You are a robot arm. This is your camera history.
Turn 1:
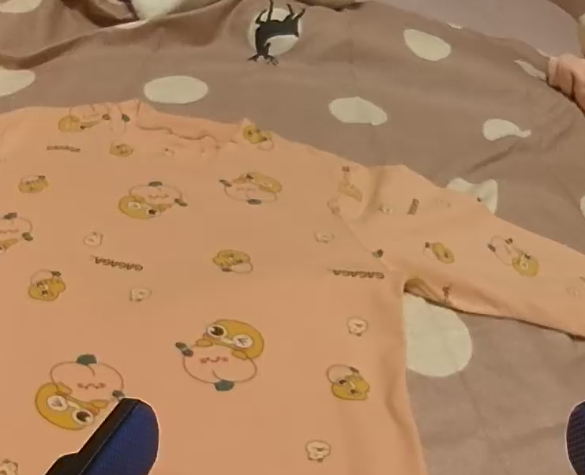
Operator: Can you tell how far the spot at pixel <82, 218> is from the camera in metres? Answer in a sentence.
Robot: The z-distance from the camera to the spot at pixel <82, 218> is 0.296 m.
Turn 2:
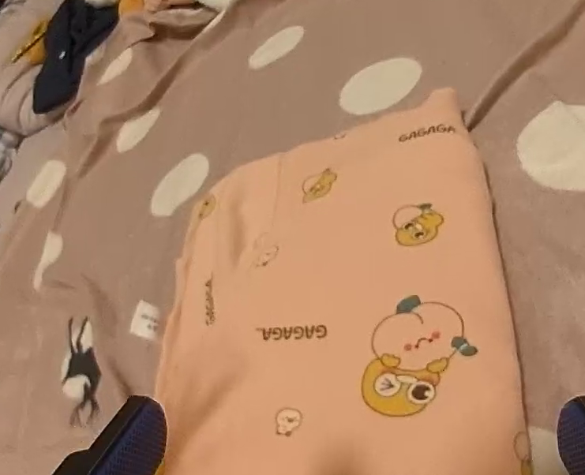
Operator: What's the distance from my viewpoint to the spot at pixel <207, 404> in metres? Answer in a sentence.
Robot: The spot at pixel <207, 404> sits 0.199 m from the camera.
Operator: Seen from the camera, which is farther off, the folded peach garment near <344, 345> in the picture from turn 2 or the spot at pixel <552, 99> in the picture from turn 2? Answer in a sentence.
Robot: Between the folded peach garment near <344, 345> in the picture from turn 2 and the spot at pixel <552, 99> in the picture from turn 2, the more distant from the lens is the spot at pixel <552, 99> in the picture from turn 2.
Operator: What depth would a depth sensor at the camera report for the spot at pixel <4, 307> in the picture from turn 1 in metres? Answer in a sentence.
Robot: Seen from the camera, the spot at pixel <4, 307> in the picture from turn 1 lies at a depth of 0.232 m.
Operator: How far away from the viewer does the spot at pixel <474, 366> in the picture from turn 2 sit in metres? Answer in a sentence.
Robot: Looking through the camera, the spot at pixel <474, 366> in the picture from turn 2 is about 0.162 m away.
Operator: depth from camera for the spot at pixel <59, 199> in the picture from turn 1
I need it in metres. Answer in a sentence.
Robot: From where the picture was taken, the spot at pixel <59, 199> in the picture from turn 1 is about 0.307 m away.
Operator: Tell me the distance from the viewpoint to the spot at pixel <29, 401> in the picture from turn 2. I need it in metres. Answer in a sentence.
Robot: From the lens, the spot at pixel <29, 401> in the picture from turn 2 is about 0.343 m away.
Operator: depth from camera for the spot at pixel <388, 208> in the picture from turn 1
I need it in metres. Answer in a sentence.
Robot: The depth of the spot at pixel <388, 208> in the picture from turn 1 is 0.363 m.
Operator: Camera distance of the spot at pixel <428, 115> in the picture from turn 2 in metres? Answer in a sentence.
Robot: The z-distance from the camera to the spot at pixel <428, 115> in the picture from turn 2 is 0.246 m.
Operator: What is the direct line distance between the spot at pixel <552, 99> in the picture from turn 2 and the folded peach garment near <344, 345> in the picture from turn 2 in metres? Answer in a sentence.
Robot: The segment joining the spot at pixel <552, 99> in the picture from turn 2 and the folded peach garment near <344, 345> in the picture from turn 2 has a length of 0.181 m.
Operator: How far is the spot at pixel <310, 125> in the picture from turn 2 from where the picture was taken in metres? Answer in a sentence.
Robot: The estimated depth of the spot at pixel <310, 125> in the picture from turn 2 from the camera is 0.348 m.
